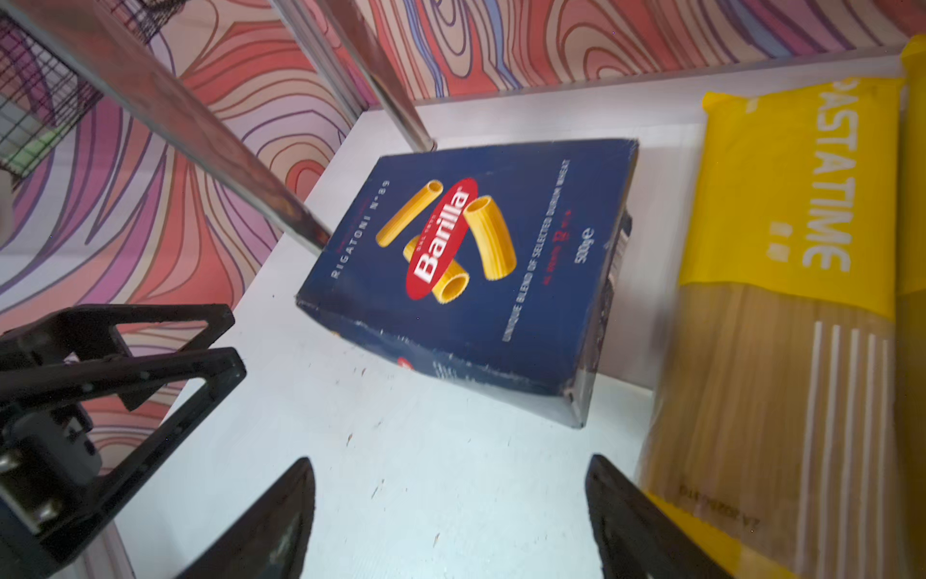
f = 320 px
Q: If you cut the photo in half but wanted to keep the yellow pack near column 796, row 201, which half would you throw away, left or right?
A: left
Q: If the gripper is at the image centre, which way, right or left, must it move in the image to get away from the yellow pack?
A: left
